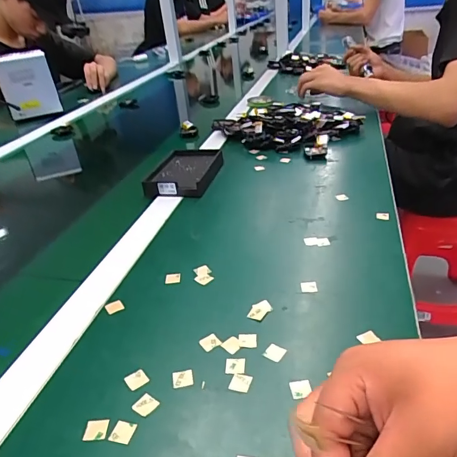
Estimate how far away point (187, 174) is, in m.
0.634
